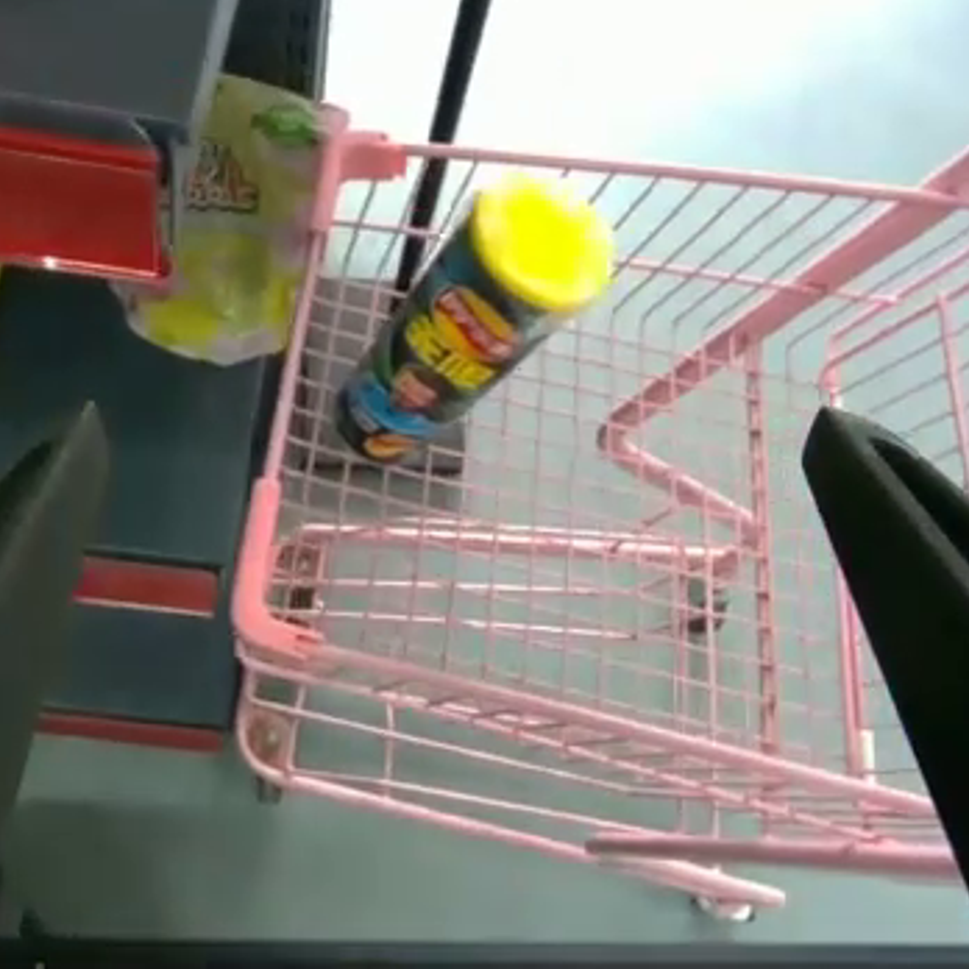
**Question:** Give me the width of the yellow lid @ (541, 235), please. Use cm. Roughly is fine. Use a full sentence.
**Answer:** To grasp the yellow lid @ (541, 235), the gripper must open about 7 centimetres.

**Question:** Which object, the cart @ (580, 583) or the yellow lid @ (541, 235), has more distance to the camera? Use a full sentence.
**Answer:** Seen from the camera, of the cart @ (580, 583) and the yellow lid @ (541, 235) the further one is the cart.

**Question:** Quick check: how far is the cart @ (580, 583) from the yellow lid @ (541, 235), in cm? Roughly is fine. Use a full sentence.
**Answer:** In the real scene, the cart @ (580, 583) and the yellow lid @ (541, 235) are separated by 84 centimetres, point to point.

